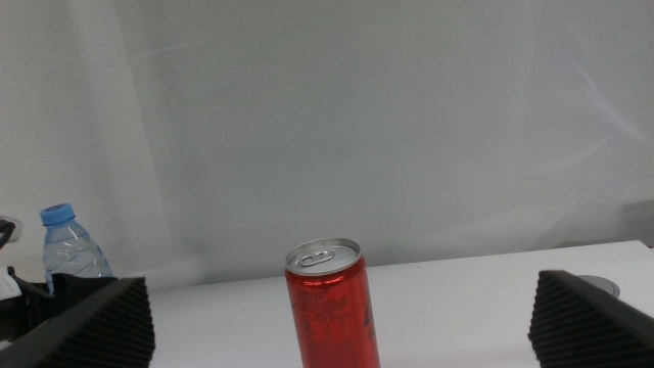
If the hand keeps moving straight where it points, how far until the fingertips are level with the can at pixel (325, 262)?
Around 0.169 m forward.
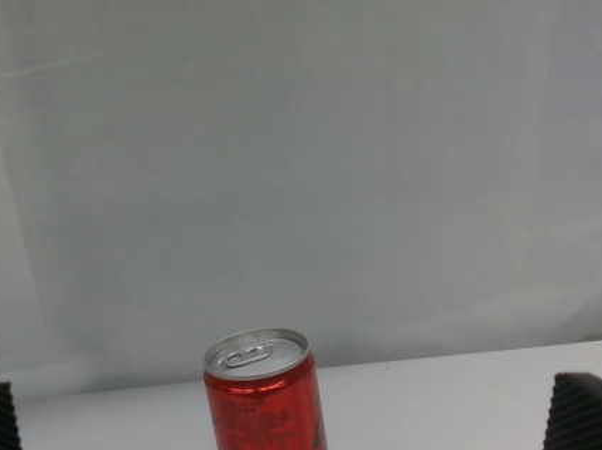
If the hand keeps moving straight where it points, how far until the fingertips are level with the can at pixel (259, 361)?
Around 0.168 m forward.
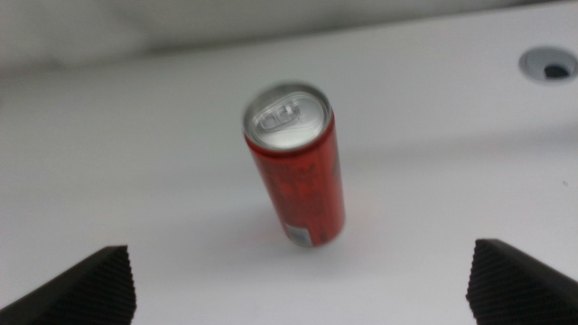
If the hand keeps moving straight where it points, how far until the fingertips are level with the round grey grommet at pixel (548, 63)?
Around 0.328 m forward.
